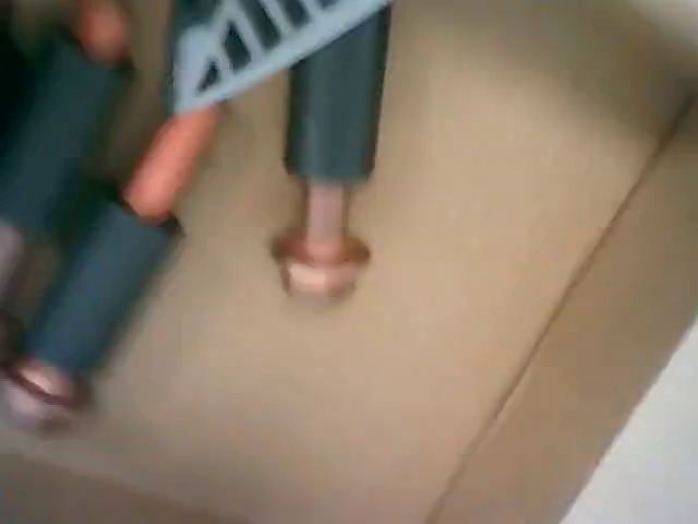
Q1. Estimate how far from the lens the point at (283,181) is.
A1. The picture puts the point at (283,181) at a depth of 16.6 centimetres.

